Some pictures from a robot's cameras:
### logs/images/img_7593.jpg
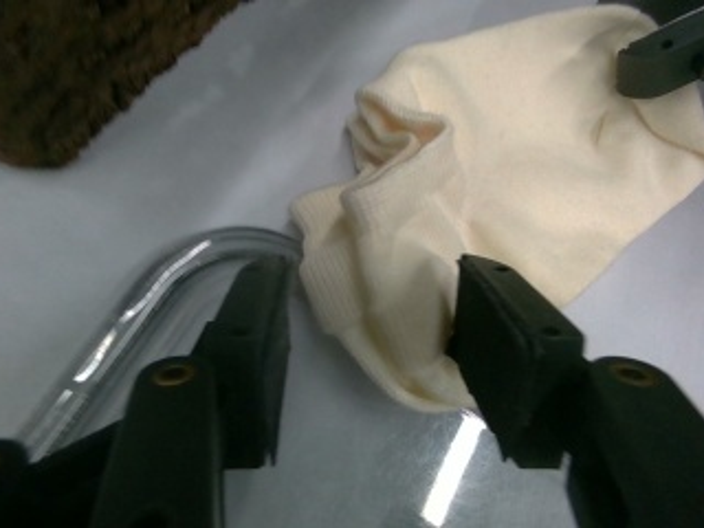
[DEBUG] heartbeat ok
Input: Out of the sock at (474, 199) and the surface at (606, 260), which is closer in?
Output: The sock at (474, 199)
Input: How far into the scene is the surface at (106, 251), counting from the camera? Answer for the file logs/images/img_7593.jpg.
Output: 10.8 centimetres
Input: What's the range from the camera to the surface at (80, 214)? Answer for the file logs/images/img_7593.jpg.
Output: 10.7 centimetres
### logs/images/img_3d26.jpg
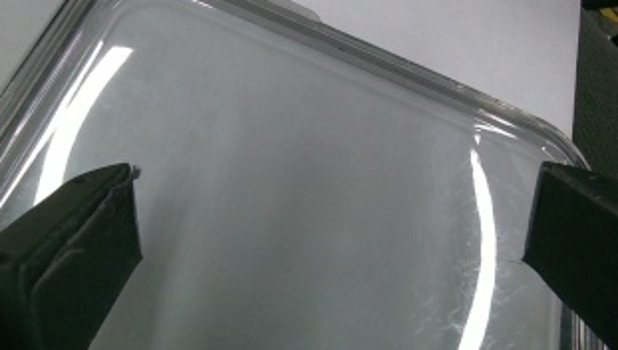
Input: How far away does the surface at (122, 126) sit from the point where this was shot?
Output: 12.6 centimetres
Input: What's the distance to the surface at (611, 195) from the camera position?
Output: 7.4 centimetres
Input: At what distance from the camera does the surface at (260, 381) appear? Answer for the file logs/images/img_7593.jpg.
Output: 6.6 centimetres
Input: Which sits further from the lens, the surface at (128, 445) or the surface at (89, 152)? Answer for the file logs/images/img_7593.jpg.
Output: The surface at (89, 152)
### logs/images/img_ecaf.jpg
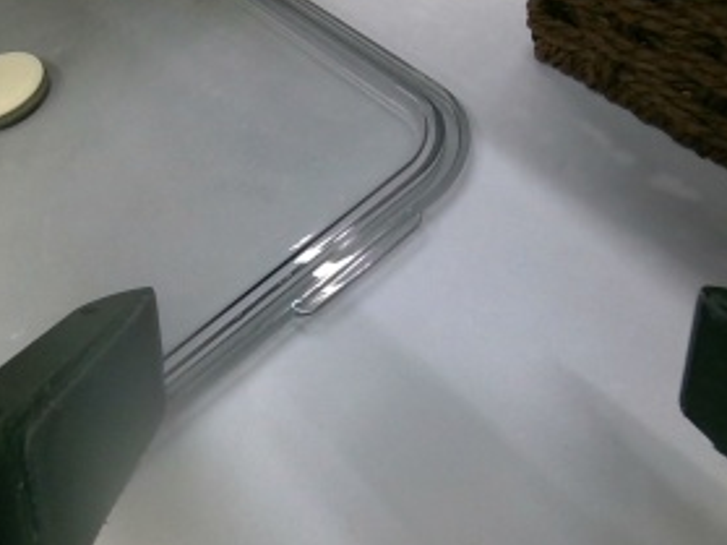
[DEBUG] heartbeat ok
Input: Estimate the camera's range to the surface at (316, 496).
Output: 12.0 centimetres
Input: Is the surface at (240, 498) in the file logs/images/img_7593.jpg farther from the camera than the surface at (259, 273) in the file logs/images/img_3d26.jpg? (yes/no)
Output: No
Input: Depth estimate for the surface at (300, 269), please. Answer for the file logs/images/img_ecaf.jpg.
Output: 14.7 centimetres
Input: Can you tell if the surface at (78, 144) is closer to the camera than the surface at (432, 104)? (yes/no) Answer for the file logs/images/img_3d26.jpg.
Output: Yes
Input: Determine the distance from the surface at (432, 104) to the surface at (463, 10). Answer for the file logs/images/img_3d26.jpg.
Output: 5.5 centimetres
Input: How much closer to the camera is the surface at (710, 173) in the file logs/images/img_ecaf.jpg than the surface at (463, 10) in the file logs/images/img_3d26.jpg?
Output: 4.5 centimetres
